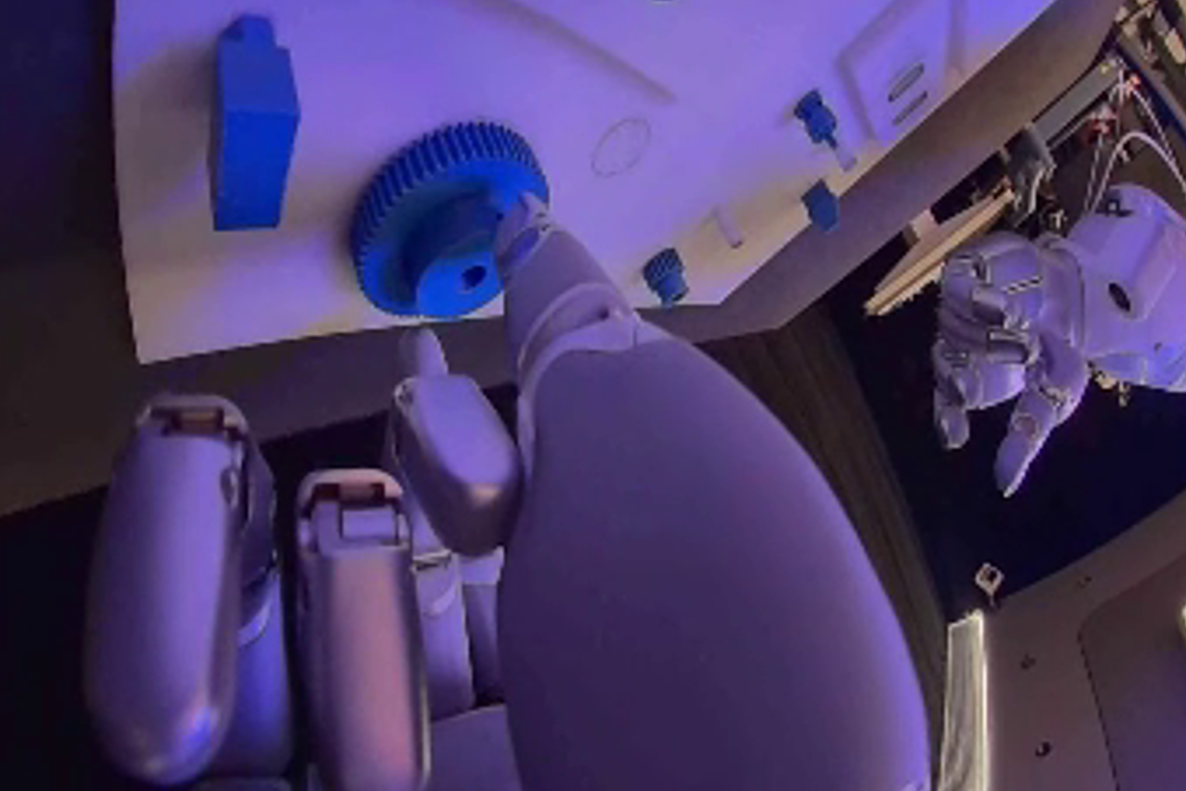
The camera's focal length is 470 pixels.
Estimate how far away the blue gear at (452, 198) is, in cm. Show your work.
True size ~ 5.5 cm
Edge pixels: (395, 313), (490, 122)
Size in the image = sqrt((490 - 395)**2 + (313 - 122)**2) = 213 px
Distance = focal length * true size / size in the image = 470 * 5.5 / 213 = 12.1 cm
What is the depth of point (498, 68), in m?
0.101
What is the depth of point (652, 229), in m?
0.214
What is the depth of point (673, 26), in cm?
10.4
